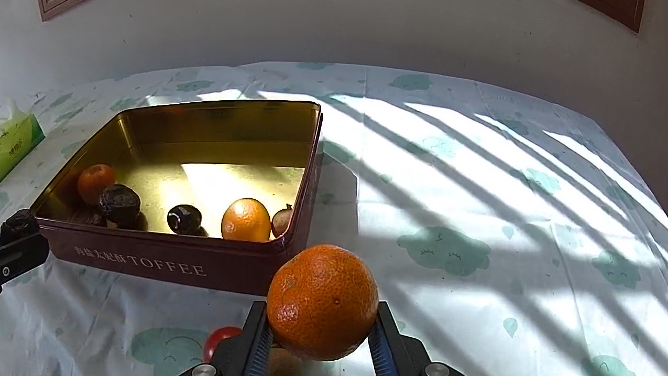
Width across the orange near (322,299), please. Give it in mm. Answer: Best guess: 37 mm.
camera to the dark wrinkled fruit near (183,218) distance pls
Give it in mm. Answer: Roughly 223 mm from the viewpoint.
